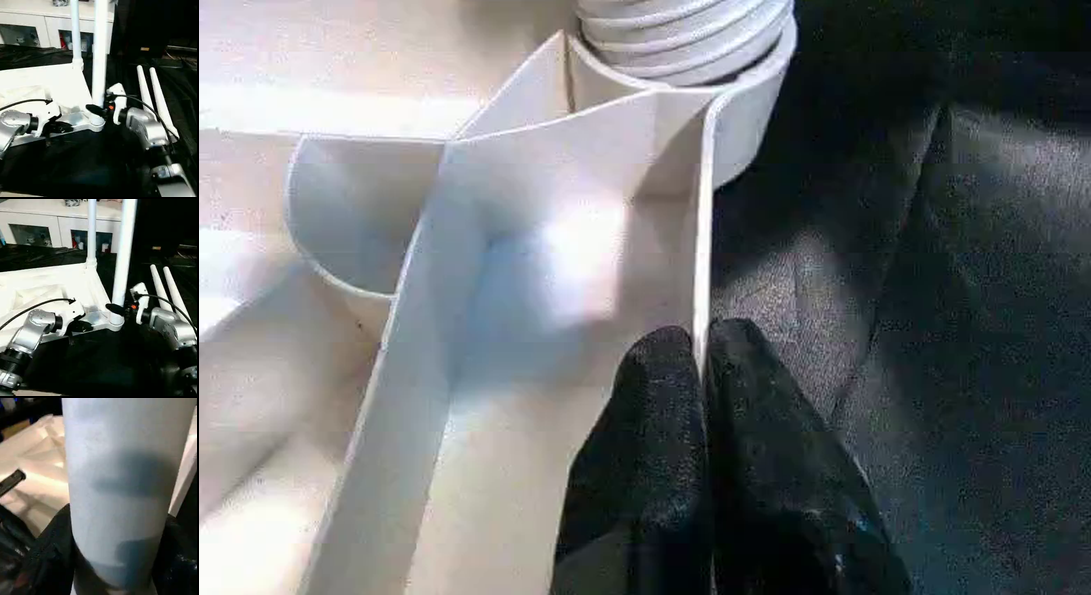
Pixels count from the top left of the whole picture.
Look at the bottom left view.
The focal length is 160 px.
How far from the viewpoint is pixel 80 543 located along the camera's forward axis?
0.07 m

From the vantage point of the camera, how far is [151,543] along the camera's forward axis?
0.07m

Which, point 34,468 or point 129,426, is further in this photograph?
point 34,468

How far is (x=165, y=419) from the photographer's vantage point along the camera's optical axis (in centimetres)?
4.7

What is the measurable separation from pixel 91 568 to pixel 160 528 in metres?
0.04

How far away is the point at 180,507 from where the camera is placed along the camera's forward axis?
0.23 m

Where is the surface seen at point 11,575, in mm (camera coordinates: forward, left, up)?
(197, 107, -97)

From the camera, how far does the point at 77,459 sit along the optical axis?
0.06m

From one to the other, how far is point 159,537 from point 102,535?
0.085 feet

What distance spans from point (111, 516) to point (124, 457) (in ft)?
0.07

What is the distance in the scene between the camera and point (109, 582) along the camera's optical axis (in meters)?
0.07

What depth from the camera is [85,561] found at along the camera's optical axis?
73 millimetres

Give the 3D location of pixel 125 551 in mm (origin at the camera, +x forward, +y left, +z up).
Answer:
(67, -11, -23)

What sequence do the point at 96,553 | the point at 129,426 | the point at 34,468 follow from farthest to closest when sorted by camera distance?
the point at 34,468 > the point at 96,553 > the point at 129,426

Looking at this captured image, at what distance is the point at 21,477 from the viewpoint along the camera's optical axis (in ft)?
0.81

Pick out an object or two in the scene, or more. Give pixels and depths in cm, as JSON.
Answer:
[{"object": "tube", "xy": [127, 480], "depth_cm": 5.4}]

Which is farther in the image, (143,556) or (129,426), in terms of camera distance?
(143,556)
